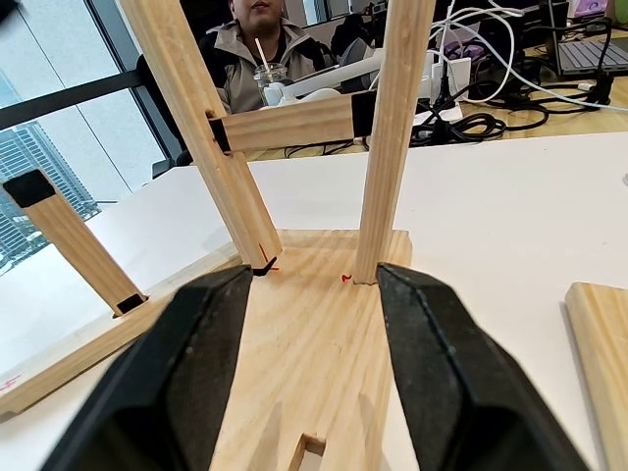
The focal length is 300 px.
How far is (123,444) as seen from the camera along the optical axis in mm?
50

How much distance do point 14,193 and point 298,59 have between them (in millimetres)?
1055

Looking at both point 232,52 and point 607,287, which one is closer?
point 607,287

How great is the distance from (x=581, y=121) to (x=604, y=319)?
0.387m

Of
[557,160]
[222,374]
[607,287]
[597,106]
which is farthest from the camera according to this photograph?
[597,106]

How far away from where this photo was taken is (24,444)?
0.655ft

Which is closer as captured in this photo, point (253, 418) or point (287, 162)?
point (253, 418)

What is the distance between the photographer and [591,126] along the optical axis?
381 mm

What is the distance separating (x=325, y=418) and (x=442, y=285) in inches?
4.10

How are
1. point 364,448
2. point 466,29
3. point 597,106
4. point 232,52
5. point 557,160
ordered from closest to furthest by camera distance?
point 364,448 < point 557,160 < point 597,106 < point 466,29 < point 232,52

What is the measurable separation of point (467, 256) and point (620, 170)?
194mm

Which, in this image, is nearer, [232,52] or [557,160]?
[557,160]

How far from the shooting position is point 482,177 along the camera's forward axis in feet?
1.082

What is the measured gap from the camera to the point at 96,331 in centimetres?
24.6

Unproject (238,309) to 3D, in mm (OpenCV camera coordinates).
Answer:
(-23, 17, 90)

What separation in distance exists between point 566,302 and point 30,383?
376mm

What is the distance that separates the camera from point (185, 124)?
0.634ft

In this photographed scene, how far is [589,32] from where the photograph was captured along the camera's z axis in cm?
82.0

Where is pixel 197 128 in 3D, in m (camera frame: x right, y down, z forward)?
(-0.076, -0.082, 0.196)

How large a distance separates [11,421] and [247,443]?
0.697ft

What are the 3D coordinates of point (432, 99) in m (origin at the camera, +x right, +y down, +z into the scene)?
(0.202, -0.262, 0.508)

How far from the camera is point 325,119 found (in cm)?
17.8

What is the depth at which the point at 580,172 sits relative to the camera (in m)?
0.294
